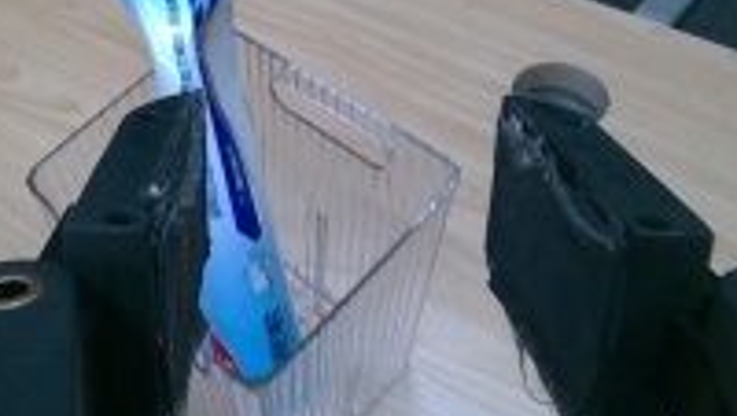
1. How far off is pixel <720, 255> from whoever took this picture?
36.7 centimeters
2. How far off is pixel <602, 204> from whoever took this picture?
8.1 centimeters
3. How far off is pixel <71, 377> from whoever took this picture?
6.0 centimeters
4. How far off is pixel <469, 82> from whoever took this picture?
43.2 centimeters
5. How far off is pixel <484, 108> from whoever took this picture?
42.1 centimeters
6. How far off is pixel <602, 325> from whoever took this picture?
8.0 centimeters
